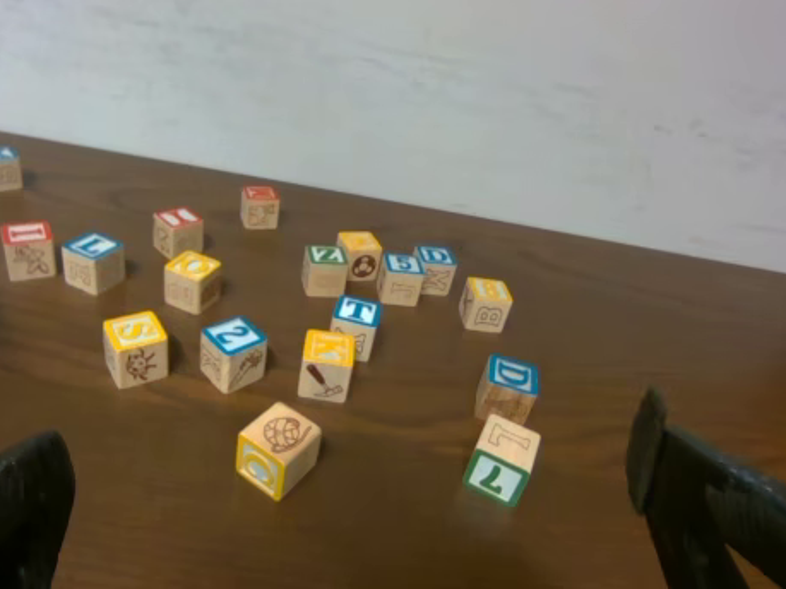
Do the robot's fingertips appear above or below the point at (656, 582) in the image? In the image, the robot's fingertips are above the point at (656, 582).
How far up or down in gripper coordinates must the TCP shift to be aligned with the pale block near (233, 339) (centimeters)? The up/down offset of the pale block near (233, 339) from the tool axis, in the tool frame, is 9.8 cm down.
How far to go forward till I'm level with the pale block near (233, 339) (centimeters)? Roughly 21.2 cm ahead of the tips.
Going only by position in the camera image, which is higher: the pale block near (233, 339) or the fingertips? The pale block near (233, 339) is higher in the camera image.
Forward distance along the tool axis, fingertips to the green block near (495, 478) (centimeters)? I'd say 15.2 cm.
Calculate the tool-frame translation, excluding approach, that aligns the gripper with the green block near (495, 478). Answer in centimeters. Move the gripper 7.8 cm right and 14.7 cm down.
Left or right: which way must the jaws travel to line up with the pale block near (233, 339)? It's left for the pale block near (233, 339).
